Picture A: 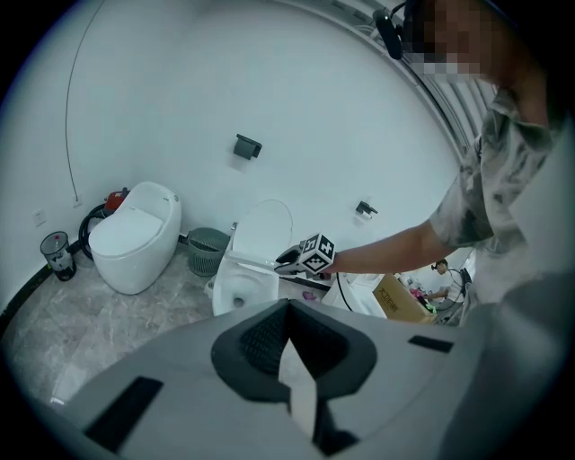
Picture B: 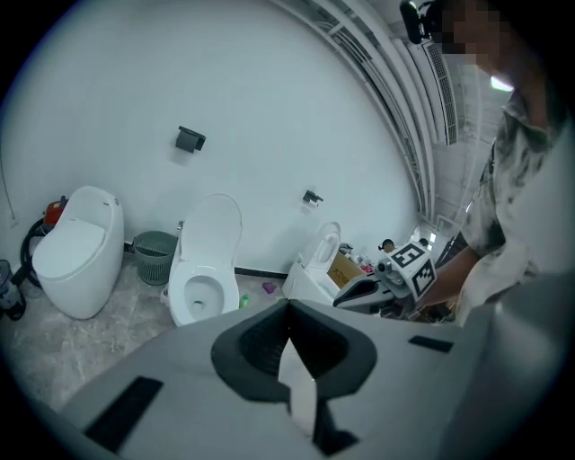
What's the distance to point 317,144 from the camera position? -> 1163 mm
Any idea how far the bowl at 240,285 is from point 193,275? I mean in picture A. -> 505 mm
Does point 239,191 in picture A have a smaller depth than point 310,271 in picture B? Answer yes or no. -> yes
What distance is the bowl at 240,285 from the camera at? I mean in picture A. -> 861 mm
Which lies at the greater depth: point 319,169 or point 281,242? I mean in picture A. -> point 319,169
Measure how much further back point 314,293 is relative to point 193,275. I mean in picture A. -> 527 mm
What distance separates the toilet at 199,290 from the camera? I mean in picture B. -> 769 mm
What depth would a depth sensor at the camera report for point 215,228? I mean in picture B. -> 783 mm
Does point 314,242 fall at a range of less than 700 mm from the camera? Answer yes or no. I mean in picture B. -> no
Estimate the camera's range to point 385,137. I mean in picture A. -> 942 mm
